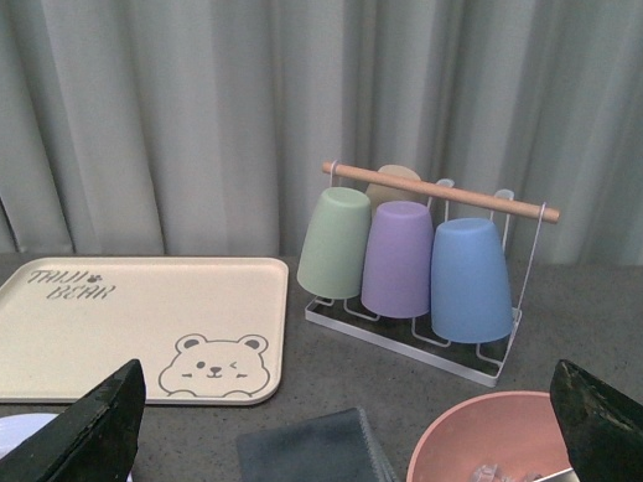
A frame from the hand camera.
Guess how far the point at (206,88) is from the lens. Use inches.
24.0in.
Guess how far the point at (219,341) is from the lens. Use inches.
22.0in.
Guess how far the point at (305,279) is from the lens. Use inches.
21.9in.
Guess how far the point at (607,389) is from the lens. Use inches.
3.5in.
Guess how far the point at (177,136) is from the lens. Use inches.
25.7in.
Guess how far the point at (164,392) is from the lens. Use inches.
19.3in.
